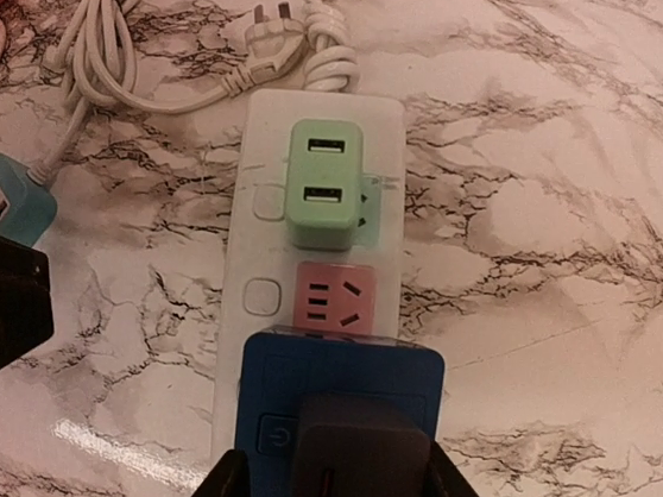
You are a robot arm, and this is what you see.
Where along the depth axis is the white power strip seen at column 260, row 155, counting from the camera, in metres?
0.184m

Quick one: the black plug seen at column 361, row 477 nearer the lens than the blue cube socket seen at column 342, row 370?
Yep

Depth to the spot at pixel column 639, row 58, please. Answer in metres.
0.249m

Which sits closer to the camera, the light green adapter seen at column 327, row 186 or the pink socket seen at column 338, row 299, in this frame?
The light green adapter

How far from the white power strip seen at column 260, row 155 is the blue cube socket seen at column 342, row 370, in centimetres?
11.2cm

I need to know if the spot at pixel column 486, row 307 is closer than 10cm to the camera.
Nope

